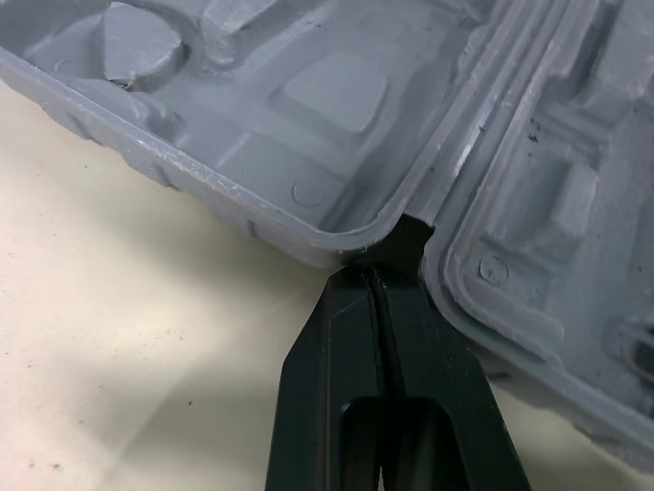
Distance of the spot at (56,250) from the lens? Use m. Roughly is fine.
Approx. 0.10 metres.
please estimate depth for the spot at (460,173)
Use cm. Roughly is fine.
Approx. 10 centimetres.
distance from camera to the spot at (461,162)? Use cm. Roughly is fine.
Approx. 10 centimetres.
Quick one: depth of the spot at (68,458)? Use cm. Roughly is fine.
Approx. 8 centimetres.
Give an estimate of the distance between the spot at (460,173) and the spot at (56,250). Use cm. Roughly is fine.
Approx. 10 centimetres.
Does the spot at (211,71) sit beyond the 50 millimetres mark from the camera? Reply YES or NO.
YES.
